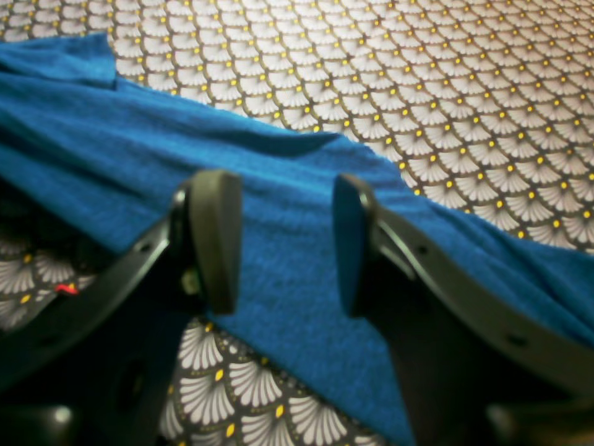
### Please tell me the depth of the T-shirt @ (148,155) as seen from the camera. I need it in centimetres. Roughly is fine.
25cm.

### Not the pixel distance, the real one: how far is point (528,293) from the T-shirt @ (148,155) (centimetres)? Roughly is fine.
27cm.

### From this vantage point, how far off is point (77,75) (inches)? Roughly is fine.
11in.

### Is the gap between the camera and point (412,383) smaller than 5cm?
No.

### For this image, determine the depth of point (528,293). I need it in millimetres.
218mm.

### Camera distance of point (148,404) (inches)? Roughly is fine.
3in.

